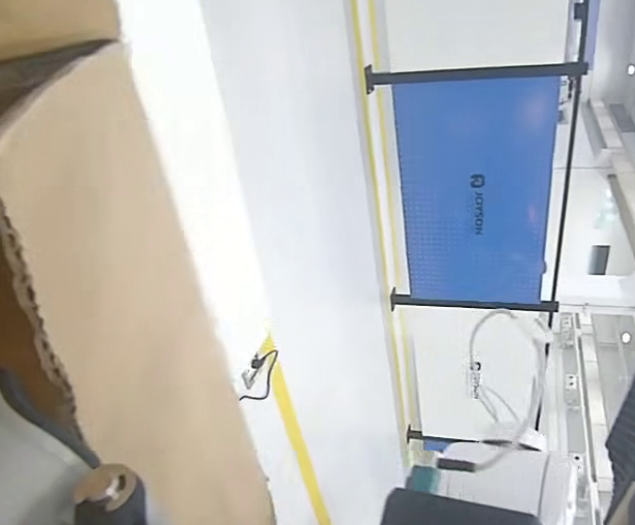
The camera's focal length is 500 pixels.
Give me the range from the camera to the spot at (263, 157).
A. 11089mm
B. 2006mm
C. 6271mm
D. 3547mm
B
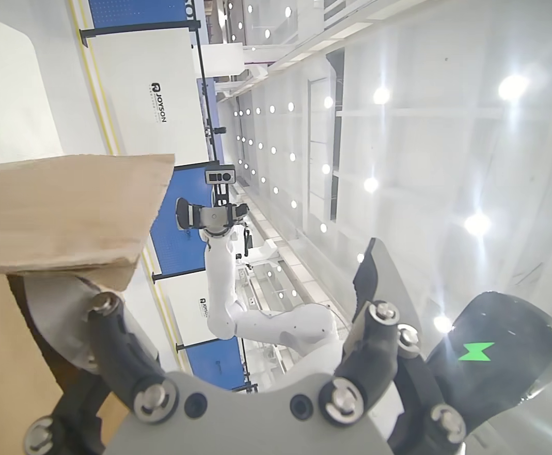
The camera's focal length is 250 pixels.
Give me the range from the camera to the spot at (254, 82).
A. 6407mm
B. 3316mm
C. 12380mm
A
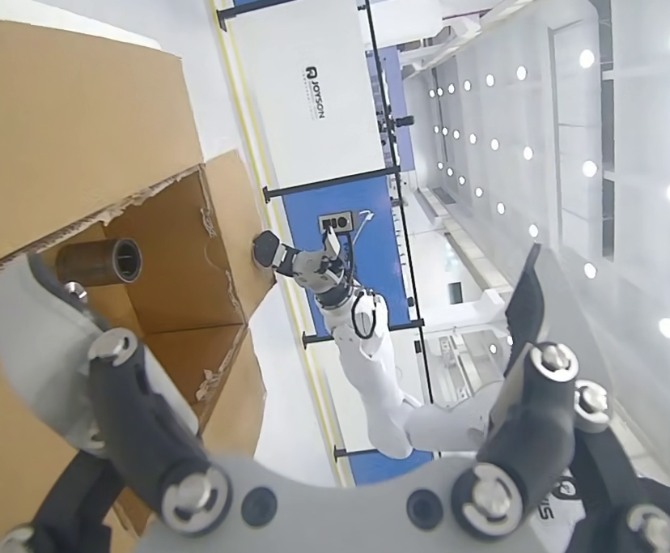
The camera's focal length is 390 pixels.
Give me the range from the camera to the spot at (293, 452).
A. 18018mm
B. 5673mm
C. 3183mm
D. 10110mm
C
